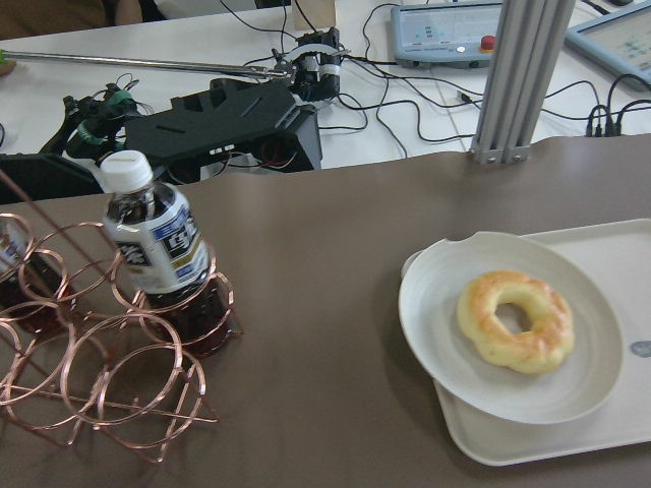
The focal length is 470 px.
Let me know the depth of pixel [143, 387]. About 0.454 meters
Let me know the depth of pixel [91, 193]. About 0.666 meters
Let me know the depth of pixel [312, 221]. About 0.573 meters
